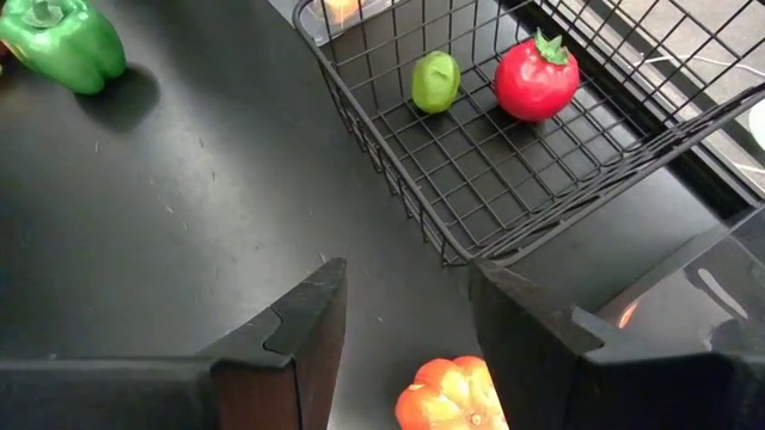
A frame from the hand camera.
Give me the in-plane correction for aiming the gripper at the red tomato seen at 538,69. Roughly is fine. Answer: 12 cm to the right; 5 cm up
So how far away from us is the red tomato seen at 538,69 in this picture? Roughly is fine. Answer: around 32 cm
Determine the left-right offset of the orange pumpkin seen at 447,401 from the fingertips. Roughly is fine. Answer: 3 cm to the right
